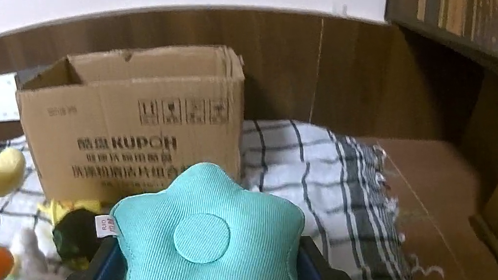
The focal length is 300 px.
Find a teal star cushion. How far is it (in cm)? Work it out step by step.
Pixel: (208, 249)
Edges: (123, 254), (297, 246)
Apparent size = √((297 − 123)² + (254 − 246)²) = 174 px
Actual size ≈ 6.1 cm
Distance from the camera = focal length × actual size / apparent size = 300 × 6.1 / 174 = 10.5 cm
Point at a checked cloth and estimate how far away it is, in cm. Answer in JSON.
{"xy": [301, 170], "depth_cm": 38.7}
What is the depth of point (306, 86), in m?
0.462
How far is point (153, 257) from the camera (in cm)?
9.9
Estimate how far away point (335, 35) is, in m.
0.414
